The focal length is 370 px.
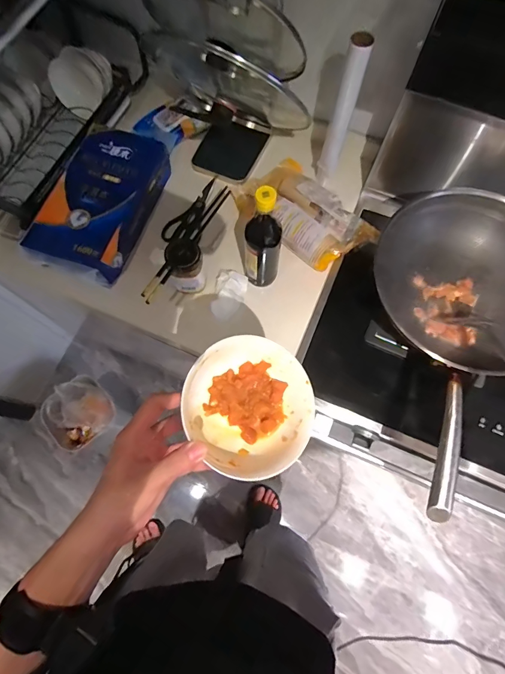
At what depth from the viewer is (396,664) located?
4.197 feet

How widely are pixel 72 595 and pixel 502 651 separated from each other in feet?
5.330

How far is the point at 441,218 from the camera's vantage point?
654 mm

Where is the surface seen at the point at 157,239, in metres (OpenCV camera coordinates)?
(-0.205, -0.210, 0.800)

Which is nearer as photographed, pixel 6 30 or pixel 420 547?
pixel 6 30

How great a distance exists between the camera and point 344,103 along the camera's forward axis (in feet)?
2.151

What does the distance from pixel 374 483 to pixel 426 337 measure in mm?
1004

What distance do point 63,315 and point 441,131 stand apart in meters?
1.428

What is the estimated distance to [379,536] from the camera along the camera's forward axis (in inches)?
54.87

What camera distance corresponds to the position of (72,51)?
75.7cm

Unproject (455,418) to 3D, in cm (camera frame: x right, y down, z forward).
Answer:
(28.2, 11.4, 51.9)

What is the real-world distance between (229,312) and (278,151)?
0.418 m

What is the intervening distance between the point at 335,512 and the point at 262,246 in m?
1.163

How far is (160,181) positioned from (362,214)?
455 millimetres

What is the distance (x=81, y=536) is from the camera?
0.318m

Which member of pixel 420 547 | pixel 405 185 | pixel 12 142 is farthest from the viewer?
pixel 420 547

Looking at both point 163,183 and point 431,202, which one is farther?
point 163,183

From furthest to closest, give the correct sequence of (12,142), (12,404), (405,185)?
1. (12,404)
2. (405,185)
3. (12,142)

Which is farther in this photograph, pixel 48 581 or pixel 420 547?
pixel 420 547

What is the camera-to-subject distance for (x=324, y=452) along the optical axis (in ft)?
4.842

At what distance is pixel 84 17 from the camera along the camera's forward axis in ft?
3.061

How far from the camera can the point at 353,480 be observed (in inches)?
56.52

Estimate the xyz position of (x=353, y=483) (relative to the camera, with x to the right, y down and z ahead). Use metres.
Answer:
(0.391, 0.564, 1.434)
